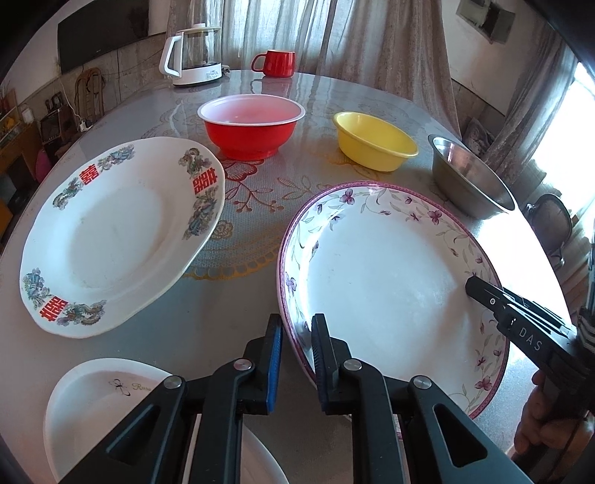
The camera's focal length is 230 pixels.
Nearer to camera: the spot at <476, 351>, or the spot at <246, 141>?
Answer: spot at <476, 351>
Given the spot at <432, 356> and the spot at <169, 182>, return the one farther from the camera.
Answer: spot at <169, 182>
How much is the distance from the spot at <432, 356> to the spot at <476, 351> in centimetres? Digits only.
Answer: 5.2
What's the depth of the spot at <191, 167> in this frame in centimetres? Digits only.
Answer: 16.6
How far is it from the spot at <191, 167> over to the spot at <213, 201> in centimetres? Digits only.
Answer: 5.7
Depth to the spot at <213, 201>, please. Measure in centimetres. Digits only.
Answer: 14.0
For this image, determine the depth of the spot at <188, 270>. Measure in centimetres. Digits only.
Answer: 14.8
